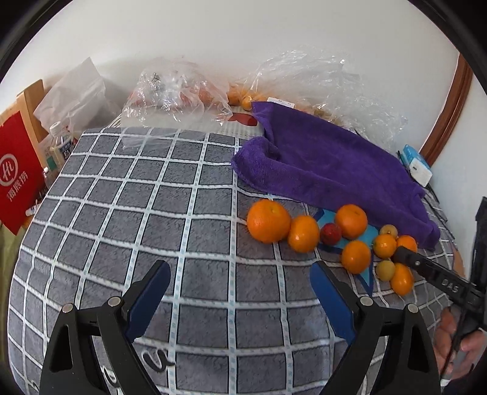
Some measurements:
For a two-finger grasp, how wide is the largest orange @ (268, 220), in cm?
3.9 cm
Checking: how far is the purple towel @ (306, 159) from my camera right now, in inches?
10.2 in
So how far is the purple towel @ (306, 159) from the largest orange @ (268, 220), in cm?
15.3 cm
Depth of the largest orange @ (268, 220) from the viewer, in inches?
6.1 in
